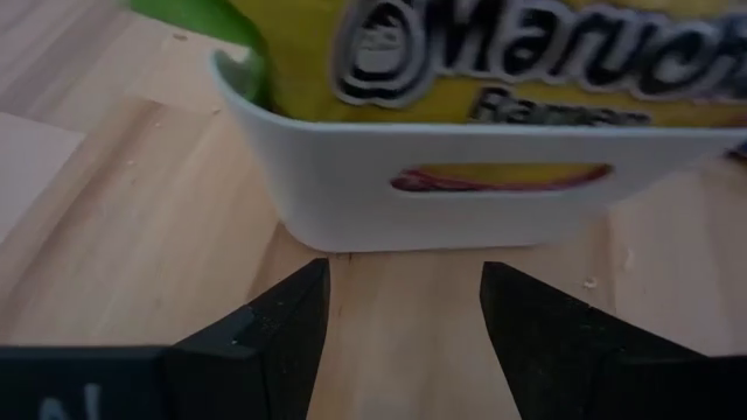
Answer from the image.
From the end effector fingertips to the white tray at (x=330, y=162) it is 4.6 centimetres.
